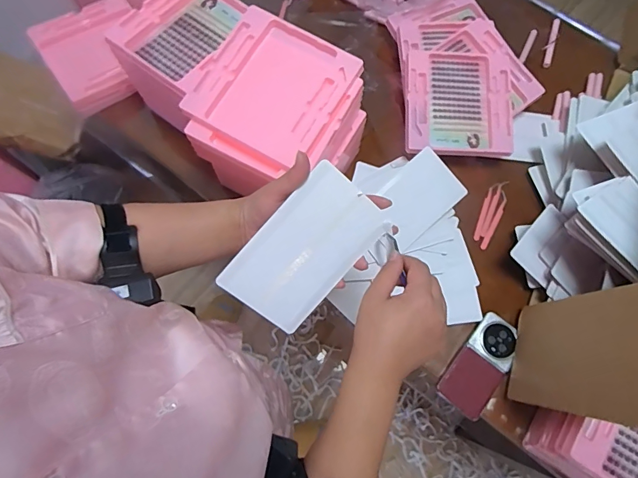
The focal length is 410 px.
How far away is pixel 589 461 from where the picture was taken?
1.644 ft

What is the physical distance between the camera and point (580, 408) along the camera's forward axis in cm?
47.7

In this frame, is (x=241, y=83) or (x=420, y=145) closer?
(x=241, y=83)

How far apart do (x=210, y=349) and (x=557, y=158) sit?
68.9 cm

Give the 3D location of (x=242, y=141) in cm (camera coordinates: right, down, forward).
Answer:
(-10.6, -13.6, 57.9)

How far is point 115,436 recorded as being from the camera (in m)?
0.28

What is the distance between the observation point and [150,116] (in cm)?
85.8

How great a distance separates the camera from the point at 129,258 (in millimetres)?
433

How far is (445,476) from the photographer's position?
53.31 inches

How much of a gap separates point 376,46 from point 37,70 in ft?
3.33

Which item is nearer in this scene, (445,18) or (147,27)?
(147,27)

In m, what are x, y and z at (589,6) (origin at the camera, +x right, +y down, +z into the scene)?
(1.354, -1.167, 2.036)

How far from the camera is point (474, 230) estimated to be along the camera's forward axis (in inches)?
29.49

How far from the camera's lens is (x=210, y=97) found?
591mm

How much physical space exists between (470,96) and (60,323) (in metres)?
0.73

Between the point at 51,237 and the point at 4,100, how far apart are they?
115.4 centimetres

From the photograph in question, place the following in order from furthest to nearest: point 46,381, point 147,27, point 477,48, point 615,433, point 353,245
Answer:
point 477,48 > point 147,27 > point 615,433 > point 353,245 > point 46,381

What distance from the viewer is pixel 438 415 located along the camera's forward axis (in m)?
1.40

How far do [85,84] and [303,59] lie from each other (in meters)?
0.47

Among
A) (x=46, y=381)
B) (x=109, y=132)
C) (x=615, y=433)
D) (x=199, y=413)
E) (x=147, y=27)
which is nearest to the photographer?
(x=46, y=381)

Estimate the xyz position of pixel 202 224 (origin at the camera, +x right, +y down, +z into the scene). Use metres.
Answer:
(-0.129, -0.017, 0.466)

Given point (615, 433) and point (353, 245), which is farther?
point (615, 433)

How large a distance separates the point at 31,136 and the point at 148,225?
1.01 metres
